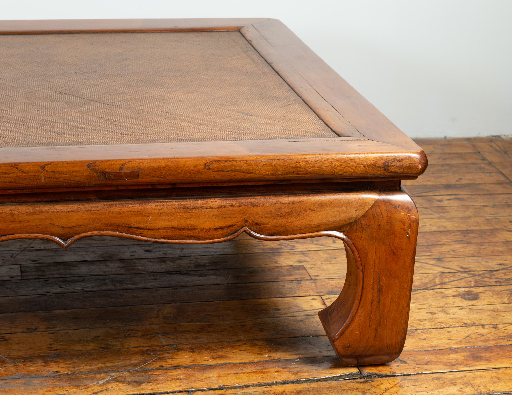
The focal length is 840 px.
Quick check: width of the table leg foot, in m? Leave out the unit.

0.12

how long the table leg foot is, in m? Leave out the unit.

0.32

